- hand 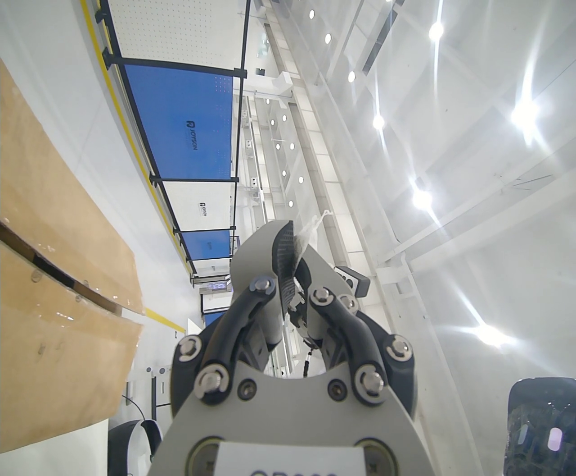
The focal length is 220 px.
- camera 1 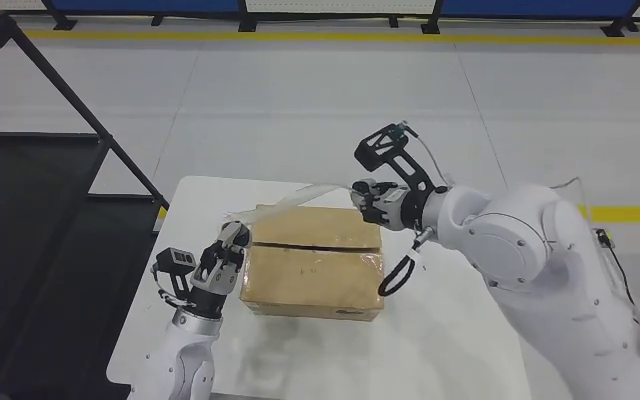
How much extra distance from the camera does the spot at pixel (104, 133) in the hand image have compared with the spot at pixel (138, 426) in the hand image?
0.32 m
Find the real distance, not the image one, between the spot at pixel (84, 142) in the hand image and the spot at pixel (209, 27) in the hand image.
1.28 m
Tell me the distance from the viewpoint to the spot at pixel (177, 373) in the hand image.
0.06 m
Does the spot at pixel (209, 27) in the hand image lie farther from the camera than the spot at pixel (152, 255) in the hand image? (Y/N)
N
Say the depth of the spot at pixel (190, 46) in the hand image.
1.66 m
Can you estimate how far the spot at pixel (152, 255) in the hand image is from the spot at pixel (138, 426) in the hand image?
1.92 m
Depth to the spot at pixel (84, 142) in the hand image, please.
1.39 m
